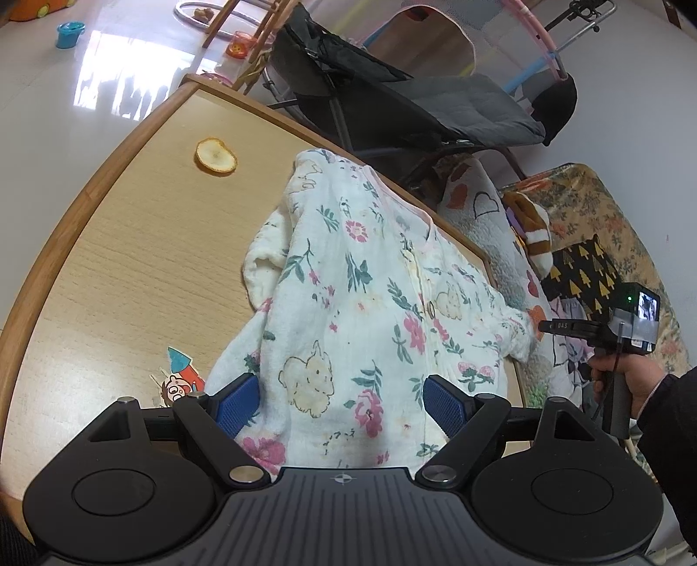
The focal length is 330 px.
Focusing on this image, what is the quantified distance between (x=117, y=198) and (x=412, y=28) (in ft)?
9.038

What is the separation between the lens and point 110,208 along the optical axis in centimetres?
14.7

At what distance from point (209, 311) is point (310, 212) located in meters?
0.084

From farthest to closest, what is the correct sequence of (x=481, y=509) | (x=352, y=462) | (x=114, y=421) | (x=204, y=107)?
(x=204, y=107) > (x=352, y=462) > (x=114, y=421) > (x=481, y=509)

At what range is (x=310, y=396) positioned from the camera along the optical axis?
0.546 ft

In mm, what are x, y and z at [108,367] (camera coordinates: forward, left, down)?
(117, 108, 29)

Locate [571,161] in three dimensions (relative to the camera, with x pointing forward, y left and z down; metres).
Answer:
(1.349, -1.224, -0.772)

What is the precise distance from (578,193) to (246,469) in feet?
5.746

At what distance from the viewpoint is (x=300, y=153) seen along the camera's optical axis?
0.271 meters

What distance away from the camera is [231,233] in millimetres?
200

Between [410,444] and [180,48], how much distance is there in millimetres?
1857

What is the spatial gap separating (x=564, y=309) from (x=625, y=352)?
0.938m

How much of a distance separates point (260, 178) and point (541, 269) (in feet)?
3.857

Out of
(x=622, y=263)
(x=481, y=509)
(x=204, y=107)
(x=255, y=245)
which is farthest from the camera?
(x=622, y=263)

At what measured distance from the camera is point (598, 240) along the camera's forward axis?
3.562ft

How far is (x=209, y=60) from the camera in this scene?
117.7 centimetres

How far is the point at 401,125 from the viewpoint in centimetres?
73.4

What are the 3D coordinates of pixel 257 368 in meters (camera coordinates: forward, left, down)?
(0.152, 0.043, 0.032)

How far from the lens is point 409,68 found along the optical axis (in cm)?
209.3

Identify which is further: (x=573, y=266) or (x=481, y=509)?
(x=573, y=266)

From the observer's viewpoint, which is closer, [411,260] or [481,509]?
[481,509]

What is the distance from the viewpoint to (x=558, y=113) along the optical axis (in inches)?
45.33

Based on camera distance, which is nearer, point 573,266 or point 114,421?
point 114,421
